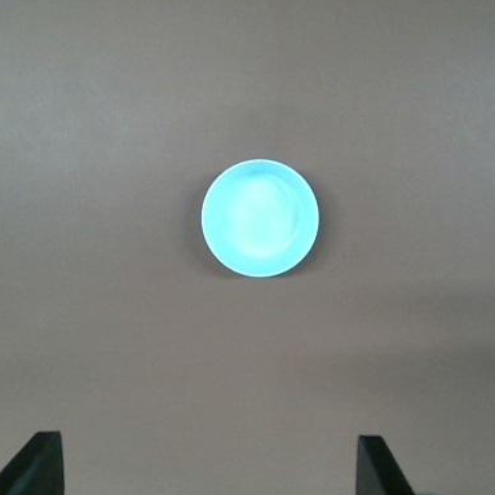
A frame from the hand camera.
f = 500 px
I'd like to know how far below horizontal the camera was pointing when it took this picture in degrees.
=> 83 degrees
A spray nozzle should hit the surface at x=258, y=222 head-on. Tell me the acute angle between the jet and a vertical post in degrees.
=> 1 degree
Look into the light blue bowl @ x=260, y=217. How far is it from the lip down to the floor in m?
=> 0.025 meters
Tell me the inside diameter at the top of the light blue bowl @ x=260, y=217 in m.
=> 0.115 meters
